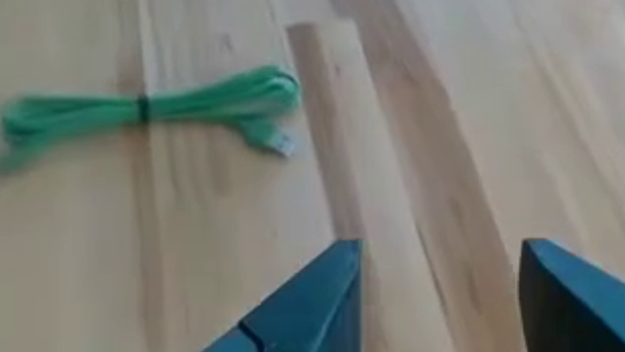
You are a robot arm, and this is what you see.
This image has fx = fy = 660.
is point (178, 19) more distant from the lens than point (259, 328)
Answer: yes
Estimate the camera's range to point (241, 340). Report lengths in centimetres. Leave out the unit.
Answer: 7.1
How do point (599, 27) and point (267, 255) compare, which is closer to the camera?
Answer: point (267, 255)
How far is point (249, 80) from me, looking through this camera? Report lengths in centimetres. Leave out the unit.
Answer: 39.2
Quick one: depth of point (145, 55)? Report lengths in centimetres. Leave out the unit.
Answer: 40.9
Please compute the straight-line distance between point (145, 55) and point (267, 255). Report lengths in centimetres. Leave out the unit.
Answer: 15.1
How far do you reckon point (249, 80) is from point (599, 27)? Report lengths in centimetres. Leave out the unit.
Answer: 24.3
